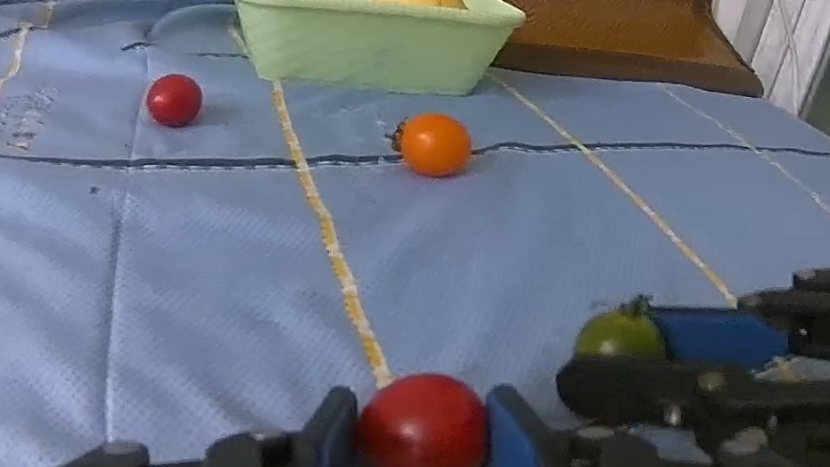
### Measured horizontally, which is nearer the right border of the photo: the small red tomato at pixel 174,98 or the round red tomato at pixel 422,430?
The round red tomato.

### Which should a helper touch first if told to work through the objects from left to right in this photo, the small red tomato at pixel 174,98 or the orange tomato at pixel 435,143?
The small red tomato.

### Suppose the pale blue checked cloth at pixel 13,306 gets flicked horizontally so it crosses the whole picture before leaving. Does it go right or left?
Right.

